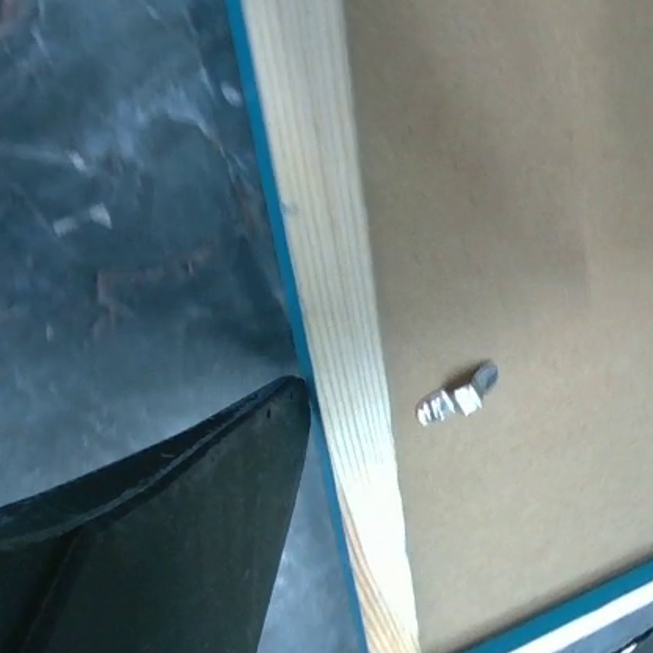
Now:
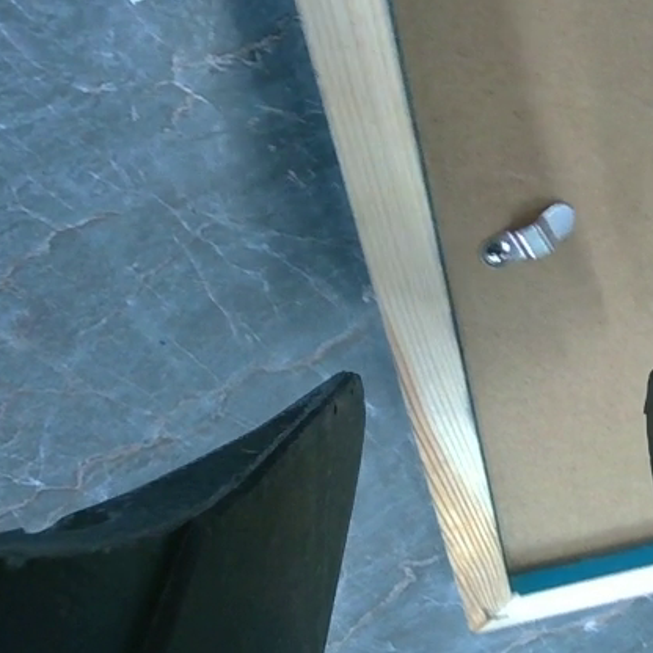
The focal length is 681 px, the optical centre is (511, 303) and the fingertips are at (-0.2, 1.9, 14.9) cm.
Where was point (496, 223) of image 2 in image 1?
[432, 385]
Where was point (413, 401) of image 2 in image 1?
[351, 533]
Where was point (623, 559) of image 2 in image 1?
[521, 633]
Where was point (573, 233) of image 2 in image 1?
[496, 385]
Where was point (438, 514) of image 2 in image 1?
[369, 641]
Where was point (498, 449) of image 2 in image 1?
[418, 568]
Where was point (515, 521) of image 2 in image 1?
[428, 624]
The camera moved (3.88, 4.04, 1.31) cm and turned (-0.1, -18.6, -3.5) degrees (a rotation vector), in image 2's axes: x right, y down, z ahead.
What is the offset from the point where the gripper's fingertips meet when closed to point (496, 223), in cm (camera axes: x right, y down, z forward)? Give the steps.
Match in image 1: (432, 385)
Lens distortion: small
Corrected for the turn = (432, 385) rotated by (0.1, 18.6, 3.5) degrees = (650, 387)
Shift in y = 387 - 223 = 164 px
Pixels from centre = 387 - 303 = 84 px
Depth = (focal length * move down - pixels from centre * move ahead) / shift = (681 * 4.04 - 84 * 1.31) / 164 = (2751.24 - 110.04) / 164 = 2641.2 / 164 = 16.1 cm
Right of the camera = (x - centre x) * depth / focal length = (496 - 511) * 16.1 / 681 = -0.4 cm
Down from the camera = (y - centre y) * depth / focal length = (223 - 303) * 16.1 / 681 = -1.9 cm
From the fingertips = (right, down, depth) - fingertips = (-0.4, -1.9, 16.1) - (-0.2, 1.9, 14.9) = (-0.2, -3.8, 1.2) cm
Would the fingertips close on that exact spot? no
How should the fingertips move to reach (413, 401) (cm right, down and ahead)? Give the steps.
Match in image 1: (351, 533)
Lens distortion: small
Corrected for the turn = (351, 533) rotated by (0.1, 18.6, 3.5) degrees = (562, 523)
Shift in x = 562 - 413 = 149 px
Pixels from centre = 562 - 511 = 51 px
Depth = (focal length * move right - pixels from centre * move ahead) / shift = (681 * 3.88 - 51 * 1.31) / 149 = (2642.28 - 66.81) / 149 = 2575.47 / 149 = 17.3 cm
Right of the camera = (x - centre x) * depth / focal length = (413 - 511) * 17.3 / 681 = -2.5 cm
Down from the camera = (y - centre y) * depth / focal length = (401 - 303) * 17.3 / 681 = 2.5 cm
From the fingertips = (right, down, depth) - fingertips = (-2.5, 2.5, 17.3) - (-0.2, 1.9, 14.9) = (-2.3, 0.6, 2.4) cm
Would the fingertips close on that exact spot? no
